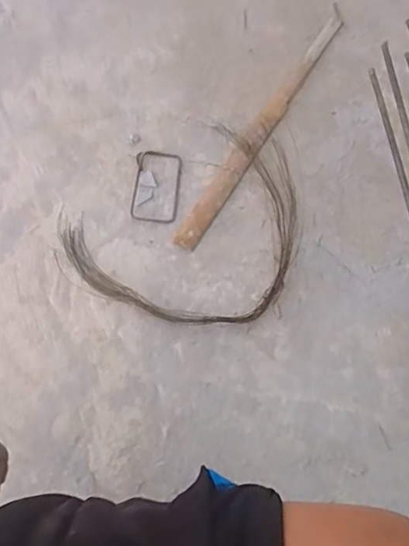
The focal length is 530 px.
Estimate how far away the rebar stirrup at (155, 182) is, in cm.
101.3
